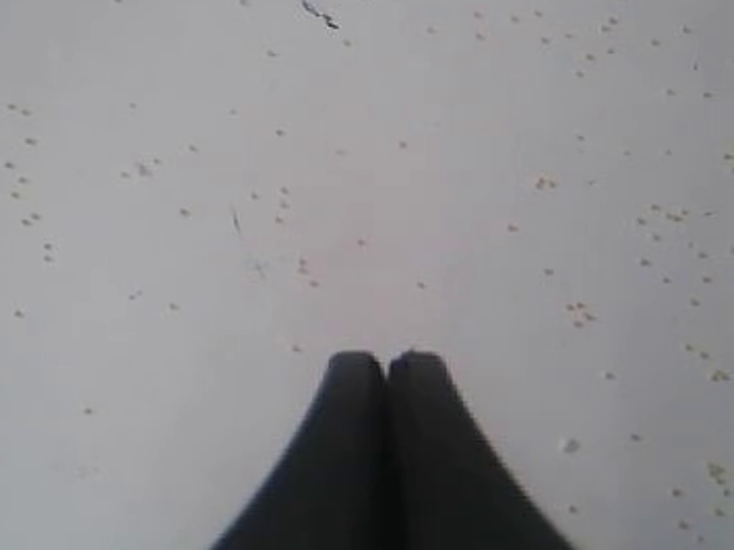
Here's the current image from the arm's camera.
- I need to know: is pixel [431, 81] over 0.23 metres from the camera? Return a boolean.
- true
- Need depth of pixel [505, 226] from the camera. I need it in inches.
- 11.7 inches
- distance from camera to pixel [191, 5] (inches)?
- 12.3 inches
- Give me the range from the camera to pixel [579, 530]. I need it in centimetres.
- 28.5 centimetres
